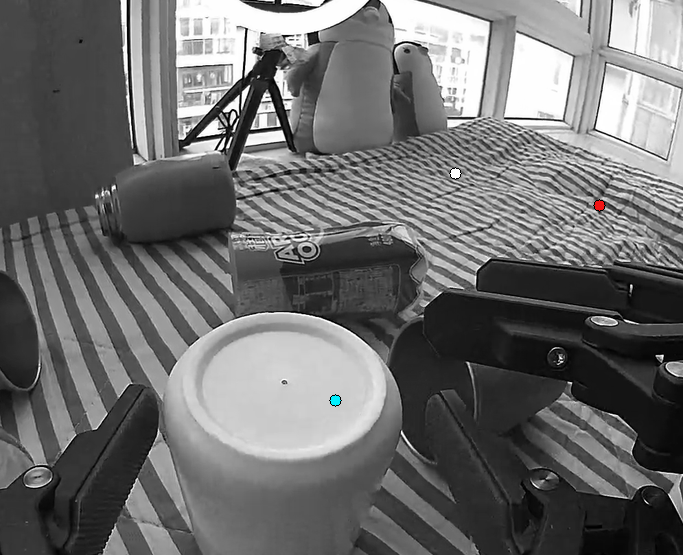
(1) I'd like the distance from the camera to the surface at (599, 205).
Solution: I'd estimate 22.3 inches.
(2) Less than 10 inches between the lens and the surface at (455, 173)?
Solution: No
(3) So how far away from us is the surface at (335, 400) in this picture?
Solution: Roughly 4.4 inches from the viewpoint.
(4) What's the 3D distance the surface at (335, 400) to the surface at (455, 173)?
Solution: Around 22.3 inches.
